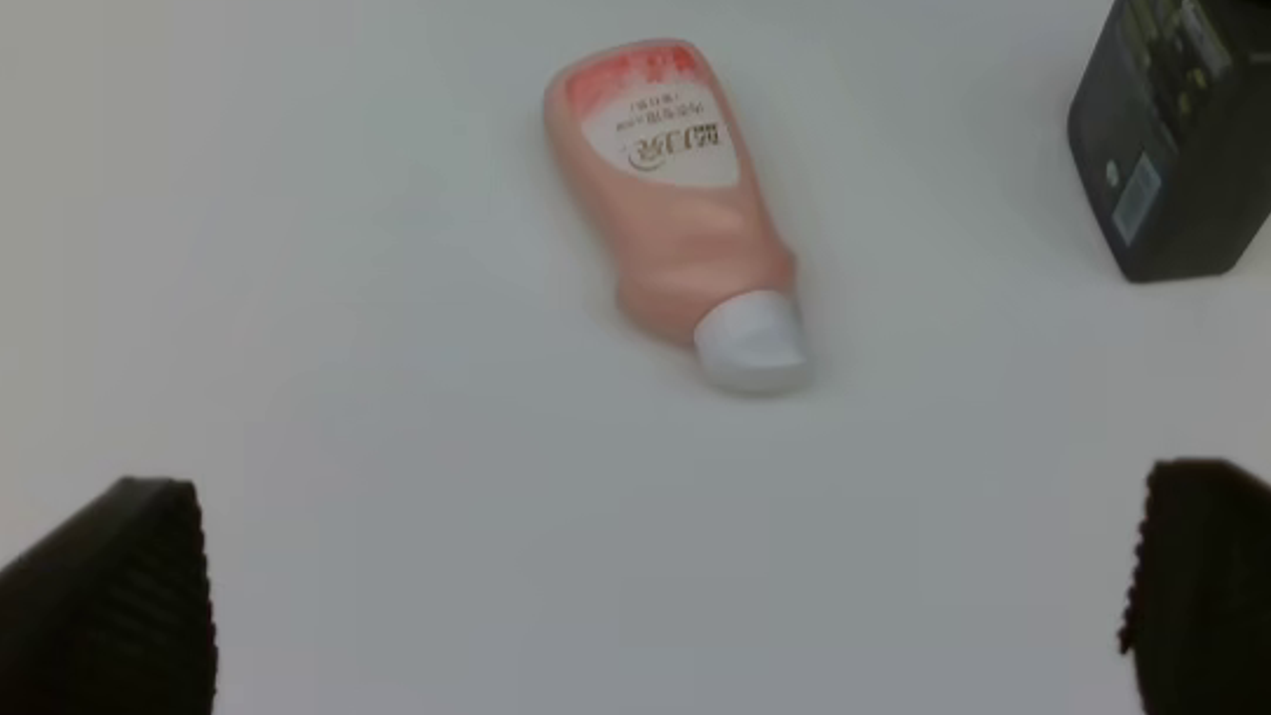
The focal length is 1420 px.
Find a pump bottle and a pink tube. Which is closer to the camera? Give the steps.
Pump bottle: pixel (1218, 101), depth: about 35.3 cm
Pink tube: pixel (671, 202), depth: about 40.0 cm
Compare the depths: 35.3 < 40.0
Answer: pump bottle
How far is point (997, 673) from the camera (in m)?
0.35
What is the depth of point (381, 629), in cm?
35.6
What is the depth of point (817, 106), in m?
0.46
